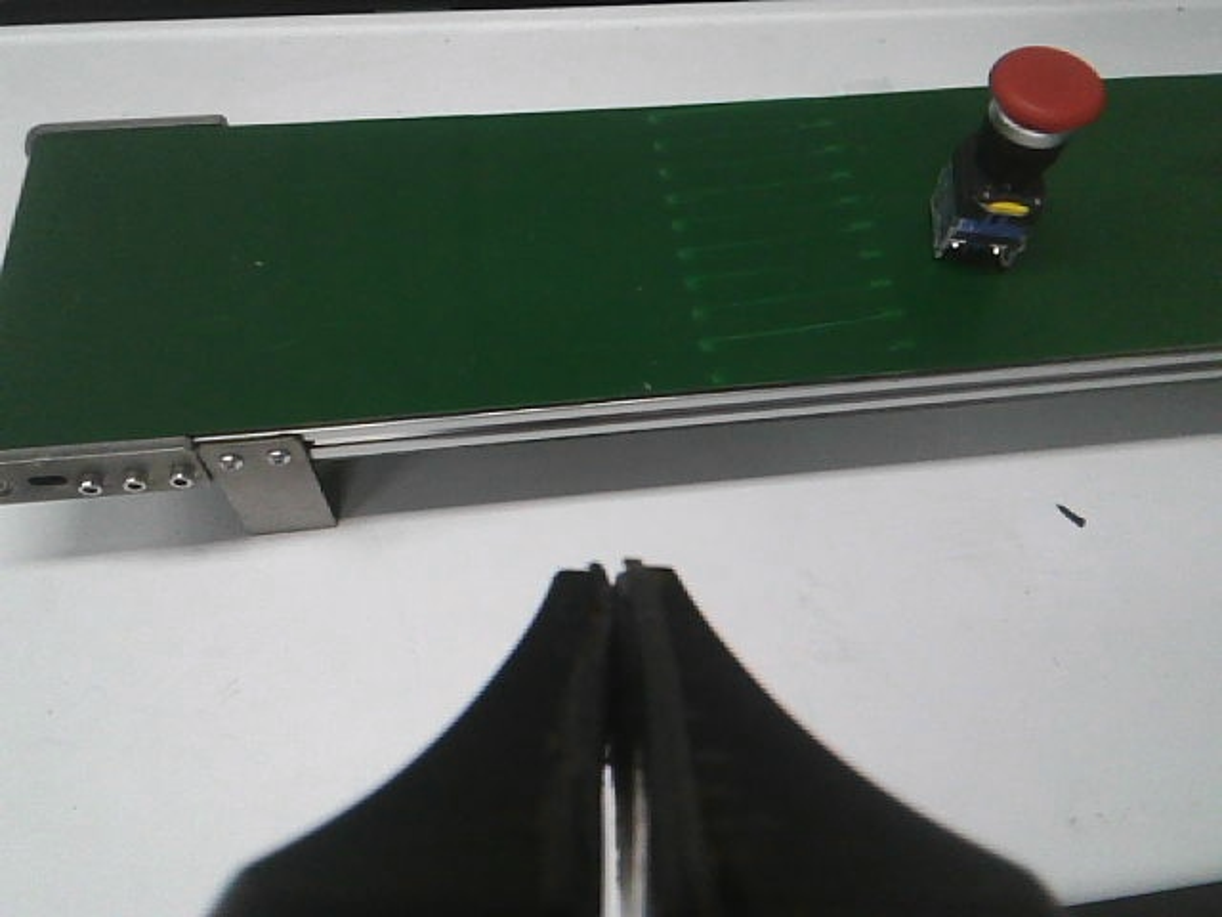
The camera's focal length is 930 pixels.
If the two vertical halves of the frame changed places, would the metal bracket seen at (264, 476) be found to the right of the centre line?
[1] yes [2] no
Answer: 1
If the metal bracket and the red button seen at (1045, 86) were packed in a box in reverse order from how the photo shows them, which side would the red button seen at (1045, 86) be on, right or left?
[1] left [2] right
Answer: 1
Scanning this image left to right, as in English, would you reach the red button seen at (1045, 86) before or after the centre?
[1] after [2] before
Answer: 1
